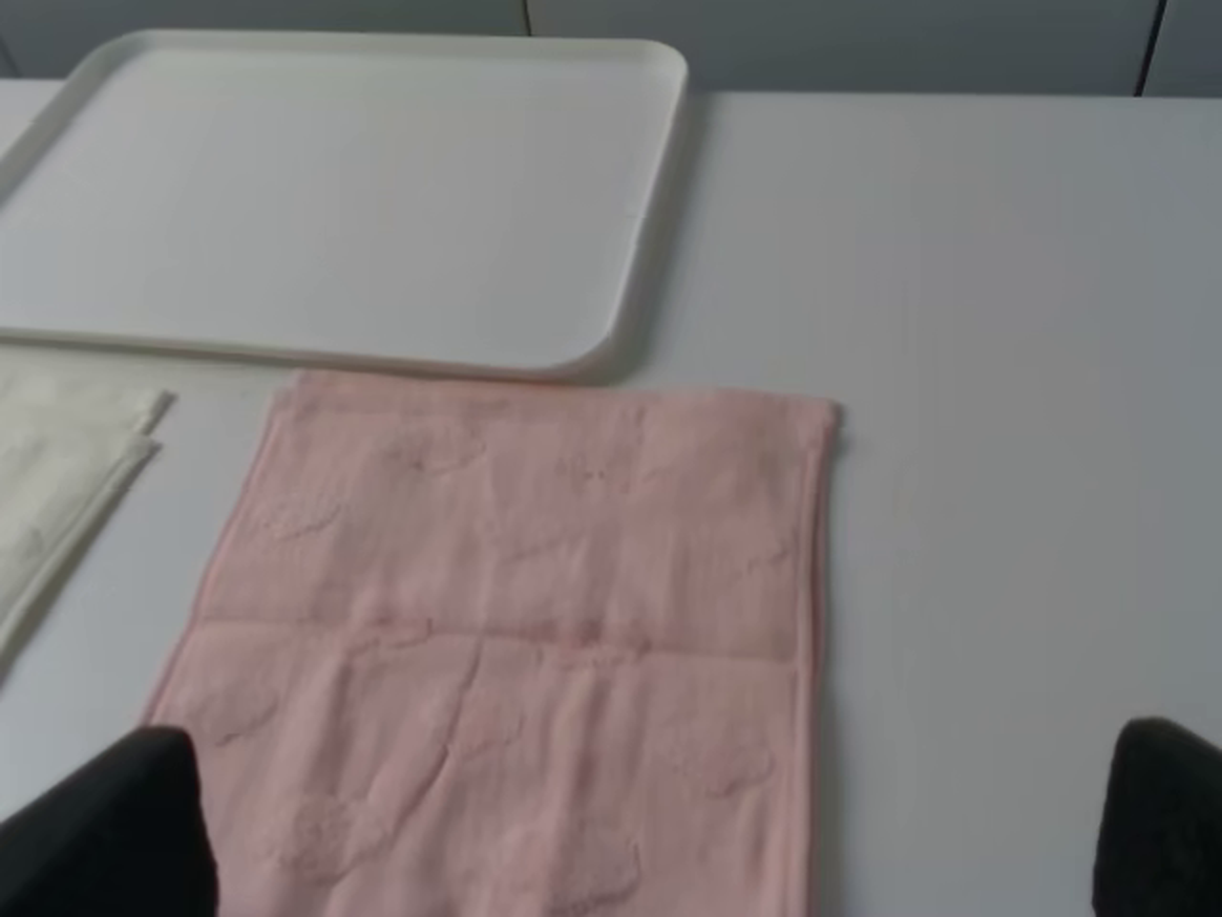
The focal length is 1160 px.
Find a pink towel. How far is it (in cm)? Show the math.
Position in the image: (535, 633)
Opposite edges: (182, 640), (811, 670)
Size in the image = √((811 - 182)² + (670 - 640)²) = 630 px
Actual size ≈ 23.2 cm
Depth = focal length · actual size / size in the image = 1160 · 23.2 / 630 = 42.7 cm
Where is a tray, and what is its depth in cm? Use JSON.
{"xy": [342, 190], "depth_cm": 60.1}
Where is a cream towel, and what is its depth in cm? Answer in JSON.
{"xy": [56, 476], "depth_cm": 49.3}
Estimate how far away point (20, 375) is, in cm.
53.2
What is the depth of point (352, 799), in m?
0.38
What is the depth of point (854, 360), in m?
0.50
